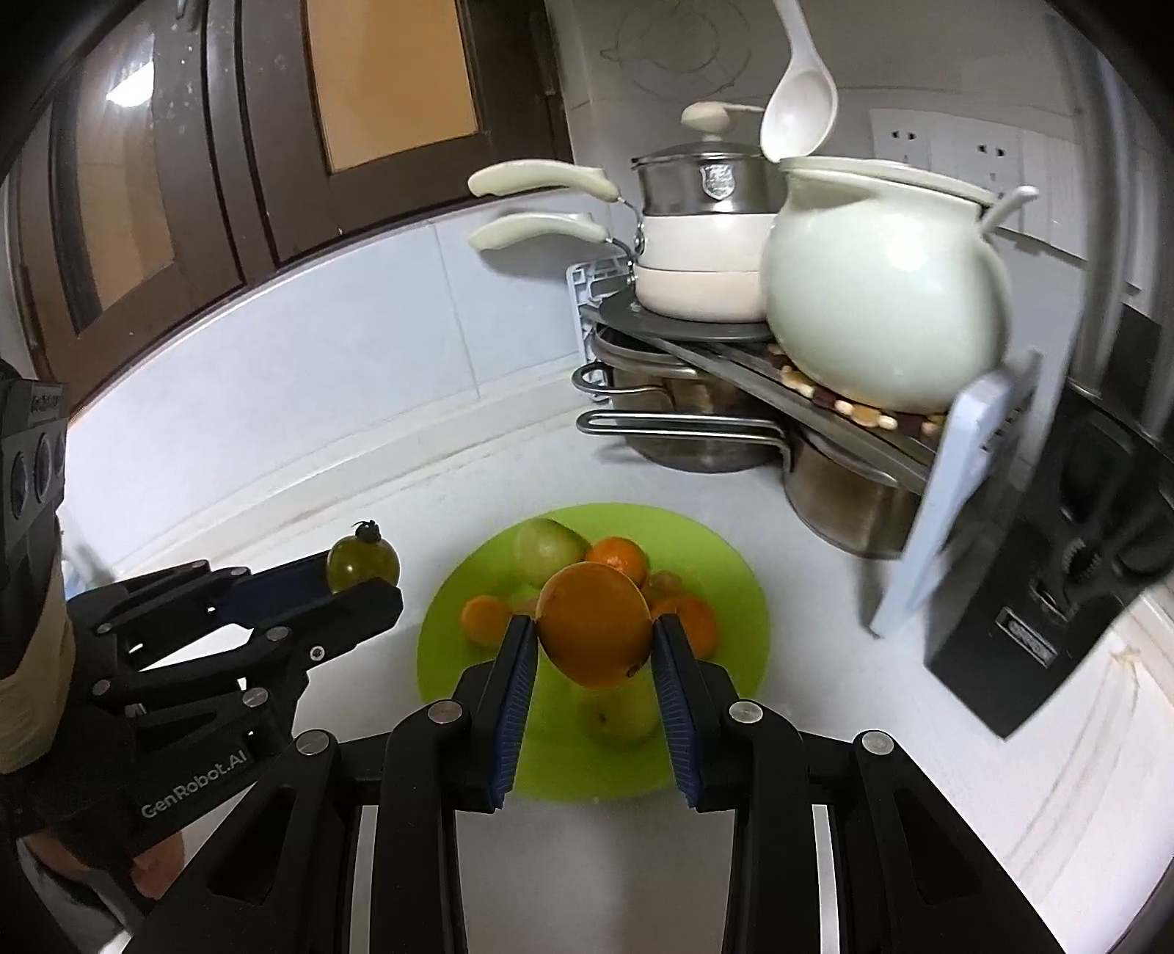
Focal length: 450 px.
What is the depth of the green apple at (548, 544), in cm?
30.2
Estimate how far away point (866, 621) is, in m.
0.254
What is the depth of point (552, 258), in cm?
42.9
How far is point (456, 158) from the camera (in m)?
0.378
